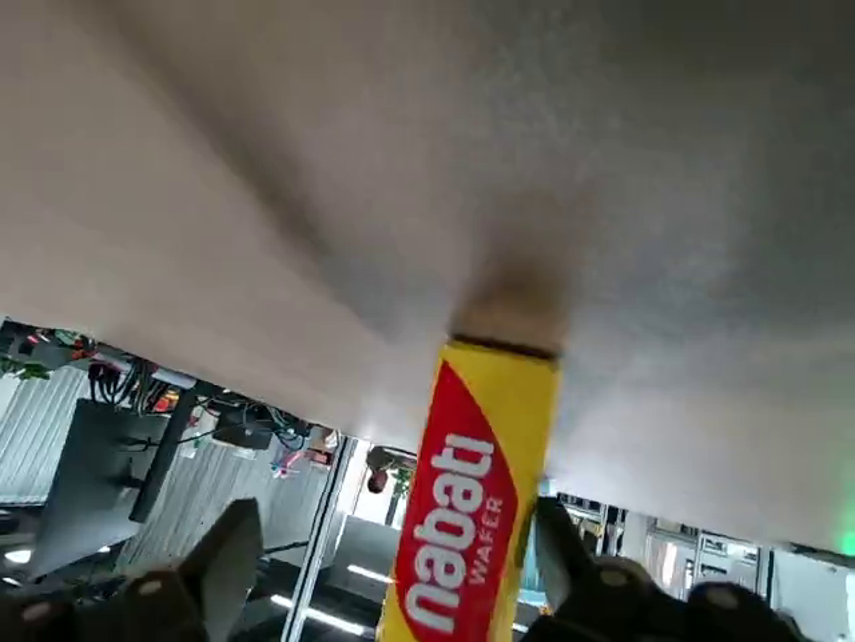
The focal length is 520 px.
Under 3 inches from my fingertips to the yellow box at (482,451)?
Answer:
yes
